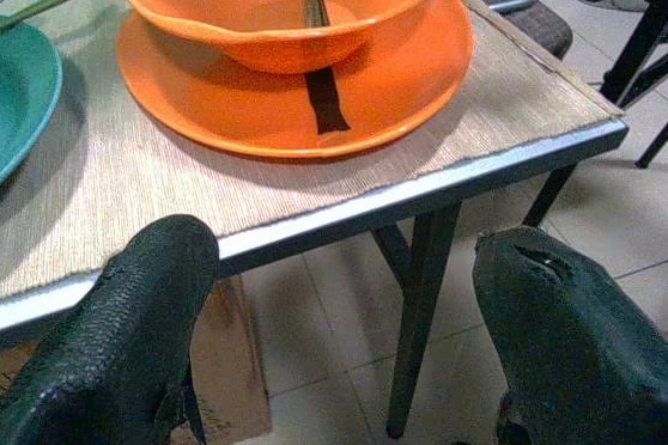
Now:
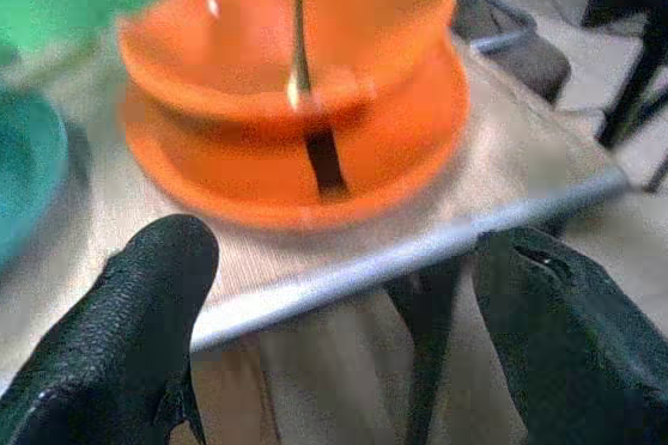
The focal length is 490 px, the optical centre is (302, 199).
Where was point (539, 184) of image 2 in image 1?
[540, 131]
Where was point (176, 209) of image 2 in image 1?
[171, 145]
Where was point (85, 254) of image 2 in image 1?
[81, 185]
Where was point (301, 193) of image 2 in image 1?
[299, 131]
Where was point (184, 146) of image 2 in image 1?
[183, 83]
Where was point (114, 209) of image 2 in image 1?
[110, 143]
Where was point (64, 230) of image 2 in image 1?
[59, 162]
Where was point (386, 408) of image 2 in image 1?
[373, 367]
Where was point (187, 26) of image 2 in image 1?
out of view
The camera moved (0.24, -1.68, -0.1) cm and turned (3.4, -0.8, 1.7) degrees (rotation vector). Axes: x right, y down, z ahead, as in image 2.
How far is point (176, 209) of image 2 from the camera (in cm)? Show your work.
Match in image 1: (171, 145)
Lens distortion: small
Without the rotation = (171, 145) rotated by (-3.4, 0.8, -1.7) degrees = (178, 178)
Shift in y = 178 − 209 = -31 px
Pixels from centre = 178 − 199 = -21 px
Depth = (focal length × move down − pixels from centre × move ahead) / shift = (490 × (-1.68) − (-21) × (-0.1)) / (-31) = (-823.2 − 2.1) / (-31) = -825.3 / (-31) = 26.6 cm
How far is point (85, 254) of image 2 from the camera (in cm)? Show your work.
Match in image 1: (81, 185)
Lens distortion: small
Without the rotation = (81, 185) rotated by (-3.4, 0.8, -1.7) degrees = (89, 221)
Shift in y = 221 − 254 = -33 px
Pixels from centre = 221 − 199 = 22 px
Depth = (focal length × move down − pixels from centre × move ahead) / shift = (490 × (-1.68) − 22 × (-0.1)) / (-33) = (-823.2 − (-2.2)) / (-33) = -821 / (-33) = 24.9 cm
